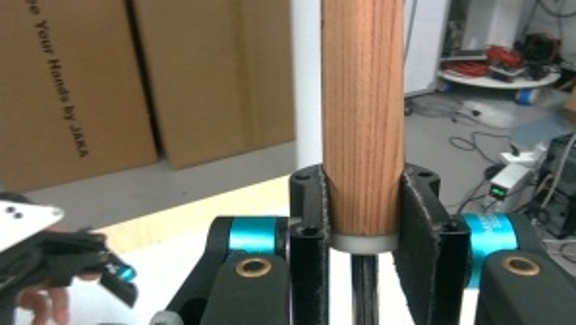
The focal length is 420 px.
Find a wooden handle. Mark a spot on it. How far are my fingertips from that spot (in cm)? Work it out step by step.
Where the fingertips would meet: at (349, 209), depth ≈ 11.2 cm
Wooden handle: at (364, 113), depth ≈ 9.1 cm
Ahead = object depth − fingertip depth = 9.1 − 11.2 = -2.1 cm
Right of the fingertips ≈ 0.2 cm
Down from the fingertips ≈ -2.2 cm
Straight-line distance = √(ahead² + right² + down²) = √((-2.1)² + 0.2² + (-2.2)²) = 3.0 cm
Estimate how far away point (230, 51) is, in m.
1.753
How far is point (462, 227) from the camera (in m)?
0.078
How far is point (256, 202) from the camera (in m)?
0.681
